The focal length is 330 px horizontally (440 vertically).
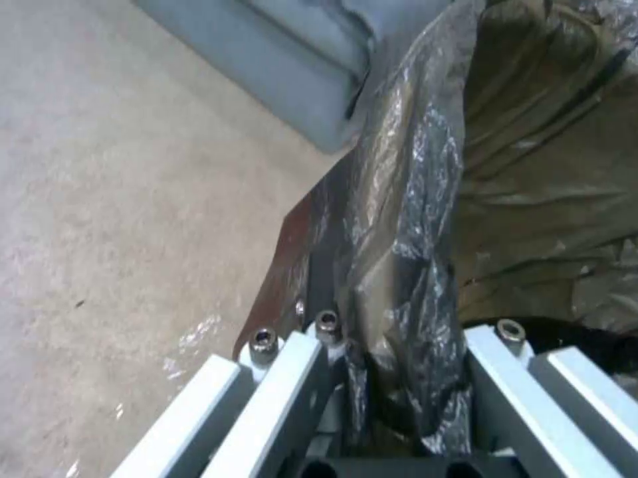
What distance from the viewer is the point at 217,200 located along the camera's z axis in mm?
615

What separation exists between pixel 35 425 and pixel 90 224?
241 millimetres

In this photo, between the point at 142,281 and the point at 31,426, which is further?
the point at 142,281

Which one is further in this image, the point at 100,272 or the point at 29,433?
the point at 100,272

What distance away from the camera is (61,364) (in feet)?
1.301

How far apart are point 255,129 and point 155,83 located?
0.830ft

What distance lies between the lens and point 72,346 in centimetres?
41.1

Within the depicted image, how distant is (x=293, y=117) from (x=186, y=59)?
0.336 metres

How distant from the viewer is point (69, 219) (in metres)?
0.512

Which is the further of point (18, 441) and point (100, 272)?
point (100, 272)

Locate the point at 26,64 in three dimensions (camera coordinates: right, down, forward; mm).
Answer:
(-626, -290, 689)

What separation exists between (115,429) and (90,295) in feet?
0.516

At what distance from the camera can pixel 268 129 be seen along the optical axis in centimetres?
78.7

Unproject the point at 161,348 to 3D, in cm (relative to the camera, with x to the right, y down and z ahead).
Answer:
(-21.2, 10.6, 43.9)

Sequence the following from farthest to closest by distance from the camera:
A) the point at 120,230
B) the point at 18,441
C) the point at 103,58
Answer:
the point at 103,58 → the point at 120,230 → the point at 18,441

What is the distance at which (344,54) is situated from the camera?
0.625 meters

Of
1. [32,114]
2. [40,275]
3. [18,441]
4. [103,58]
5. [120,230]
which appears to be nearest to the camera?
[18,441]

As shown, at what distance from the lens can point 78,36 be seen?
2.613 ft

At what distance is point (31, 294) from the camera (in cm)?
43.3

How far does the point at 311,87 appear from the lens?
2.363 ft

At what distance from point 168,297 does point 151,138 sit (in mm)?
310

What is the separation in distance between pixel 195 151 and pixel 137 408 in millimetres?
410

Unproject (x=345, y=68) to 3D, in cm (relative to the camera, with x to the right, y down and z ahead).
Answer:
(5.3, -26.1, 64.3)
